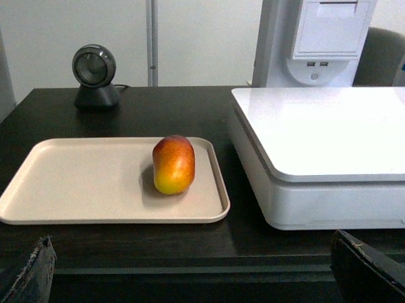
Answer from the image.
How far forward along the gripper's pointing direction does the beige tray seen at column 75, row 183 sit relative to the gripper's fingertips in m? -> approximately 0.343 m
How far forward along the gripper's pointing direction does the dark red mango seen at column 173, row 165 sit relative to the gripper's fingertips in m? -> approximately 0.313 m
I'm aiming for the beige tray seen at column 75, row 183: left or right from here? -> left
